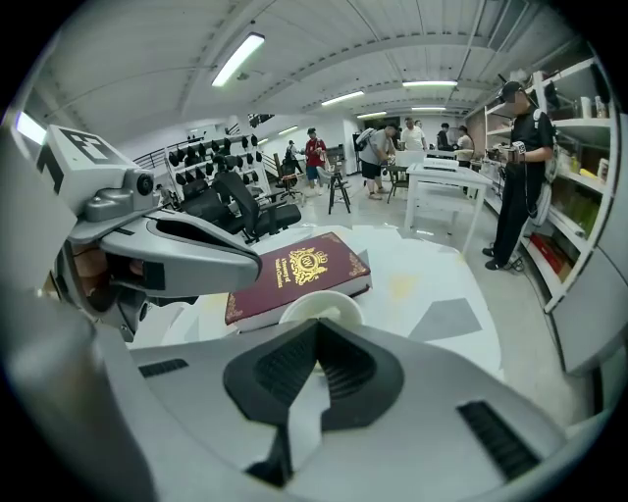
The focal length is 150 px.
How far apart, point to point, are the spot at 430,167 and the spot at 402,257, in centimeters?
around 106.5 centimeters
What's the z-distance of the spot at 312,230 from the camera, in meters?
around 0.441 meters
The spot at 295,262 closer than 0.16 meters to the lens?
no
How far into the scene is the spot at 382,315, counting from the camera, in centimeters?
around 18.9 centimeters
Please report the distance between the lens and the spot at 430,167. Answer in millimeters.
around 860 millimeters
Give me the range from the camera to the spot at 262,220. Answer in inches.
around 59.8 inches
